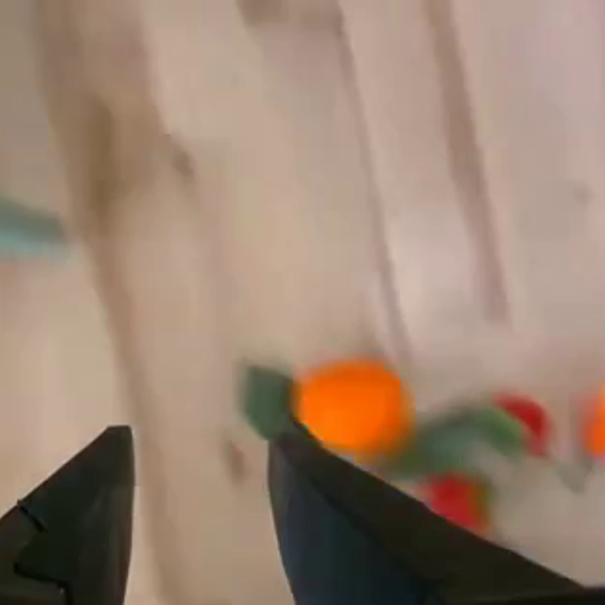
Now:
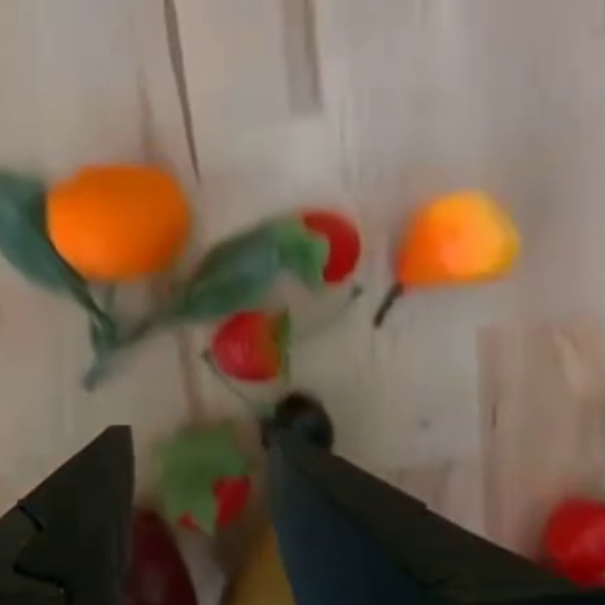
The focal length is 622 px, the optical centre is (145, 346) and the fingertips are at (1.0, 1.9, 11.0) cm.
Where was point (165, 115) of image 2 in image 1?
[381, 326]
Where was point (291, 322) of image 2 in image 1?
[494, 487]
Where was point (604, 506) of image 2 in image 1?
out of view
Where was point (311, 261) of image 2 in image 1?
[513, 441]
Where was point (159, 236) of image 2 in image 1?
[383, 418]
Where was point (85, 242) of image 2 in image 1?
[325, 422]
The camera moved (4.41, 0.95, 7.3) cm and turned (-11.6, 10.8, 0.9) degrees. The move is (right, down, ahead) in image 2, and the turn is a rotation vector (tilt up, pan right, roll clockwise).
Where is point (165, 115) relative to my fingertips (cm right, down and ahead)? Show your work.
In image 1: (381, 326)
Lens distortion: small
With the camera's turn undone = (381, 326) rotated by (11.6, -10.8, -0.9) degrees = (257, 199)
Parallax in x = 257 - 165 = 92 px
Pixels from centre = 257 - 145 = 112 px
Depth = (focal length * move right - pixels from centre * move ahead) / parallax = (622 * 4.41 - 112 * 7.3) / 92 = (2743.02 - 817.6) / 92 = 1925.42 / 92 = 20.9 cm
Right of the camera = (x - centre x) * depth / focal length = (165 - 145) * 20.9 / 622 = 0.7 cm
Down from the camera = (y - centre y) * depth / focal length = (115 - 346) * 20.9 / 622 = -7.8 cm
From the fingertips = (right, down, depth) - fingertips = (0.7, -7.8, 20.9) - (1.0, 1.9, 11.0) = (-0.3, -9.7, 9.9) cm
Between the fingers? no
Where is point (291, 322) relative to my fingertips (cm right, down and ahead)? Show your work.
In image 1: (494, 487)
Lens distortion: small
With the camera's turn undone = (494, 487) rotated by (11.6, -10.8, -0.9) degrees = (348, 348)
Parallax in x = 348 - 291 = 57 px
Pixels from centre = 348 - 145 = 203 px
Depth = (focal length * move right - pixels from centre * move ahead) / parallax = (622 * 4.41 - 203 * 7.3) / 57 = (2743.02 - 1481.9) / 57 = 1261.12 / 57 = 22.1 cm
Right of the camera = (x - centre x) * depth / focal length = (291 - 145) * 22.1 / 622 = 5.2 cm
Down from the camera = (y - centre y) * depth / focal length = (322 - 346) * 22.1 / 622 = -0.9 cm
From the fingertips = (right, down, depth) - fingertips = (5.2, -0.9, 22.1) - (1.0, 1.9, 11.0) = (4.2, -2.8, 11.1) cm
Between the fingers? no
